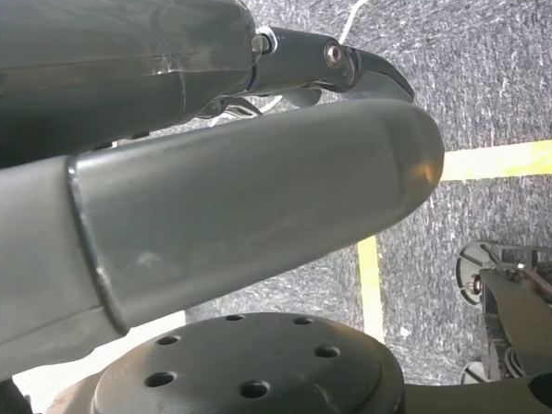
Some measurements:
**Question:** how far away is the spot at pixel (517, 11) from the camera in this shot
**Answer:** 48.5 cm.

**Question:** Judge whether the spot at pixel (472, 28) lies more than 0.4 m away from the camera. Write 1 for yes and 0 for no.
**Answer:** 1

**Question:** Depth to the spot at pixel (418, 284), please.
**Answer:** 63.4 cm.

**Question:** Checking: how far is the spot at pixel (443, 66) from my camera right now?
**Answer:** 56.4 cm.

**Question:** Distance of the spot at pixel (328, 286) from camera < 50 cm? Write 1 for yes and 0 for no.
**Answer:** 0

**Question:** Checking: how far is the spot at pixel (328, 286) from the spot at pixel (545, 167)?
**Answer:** 44.0 cm.

